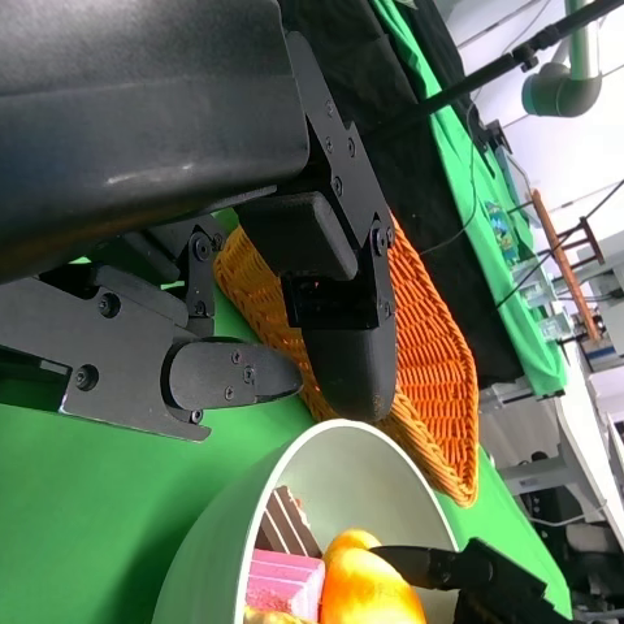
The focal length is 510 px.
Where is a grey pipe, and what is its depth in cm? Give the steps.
Location: (559, 91)
Opposite edges: (555, 60), (595, 101)
Span in pixels = sqrt((595 - 555)**2 + (101 - 60)**2) = 57 px
True span ~ 14.9 cm
Depth = focal length * true span / span in pixels = 510 * 14.9 / 57 = 133.3 cm
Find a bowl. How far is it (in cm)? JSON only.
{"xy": [351, 477], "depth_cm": 33.1}
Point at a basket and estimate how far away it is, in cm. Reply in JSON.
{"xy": [425, 364], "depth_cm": 51.6}
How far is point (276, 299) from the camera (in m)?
0.347
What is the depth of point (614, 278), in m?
1.396
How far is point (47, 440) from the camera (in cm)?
22.7
